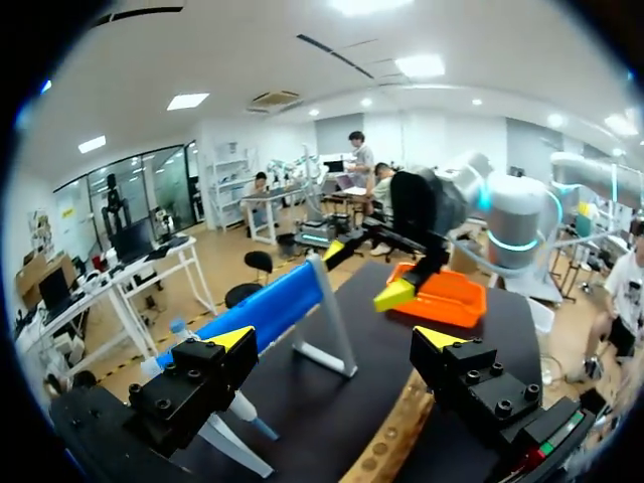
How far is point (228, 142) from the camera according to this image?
390.8 centimetres

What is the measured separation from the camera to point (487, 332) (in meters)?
0.450

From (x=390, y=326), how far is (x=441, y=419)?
295mm

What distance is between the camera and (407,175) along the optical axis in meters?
0.227

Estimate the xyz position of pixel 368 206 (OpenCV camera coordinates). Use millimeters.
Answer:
(549, -667, 3123)

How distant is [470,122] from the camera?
3491 millimetres

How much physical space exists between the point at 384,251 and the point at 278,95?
331.1 cm

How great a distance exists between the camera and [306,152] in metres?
2.848

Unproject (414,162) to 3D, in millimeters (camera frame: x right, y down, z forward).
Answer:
(1953, -2119, 4525)

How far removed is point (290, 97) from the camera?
3.288m

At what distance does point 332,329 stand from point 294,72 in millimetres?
3340

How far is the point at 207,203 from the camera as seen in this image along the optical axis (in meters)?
4.177

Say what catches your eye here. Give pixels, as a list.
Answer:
- orange tray [443, 296]

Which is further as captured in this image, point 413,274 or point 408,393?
point 408,393

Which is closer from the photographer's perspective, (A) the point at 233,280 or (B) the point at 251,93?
(A) the point at 233,280

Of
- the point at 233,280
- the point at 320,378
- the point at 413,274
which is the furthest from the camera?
the point at 233,280

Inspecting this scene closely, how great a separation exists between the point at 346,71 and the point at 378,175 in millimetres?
1877

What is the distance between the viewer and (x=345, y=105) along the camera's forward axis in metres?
4.090
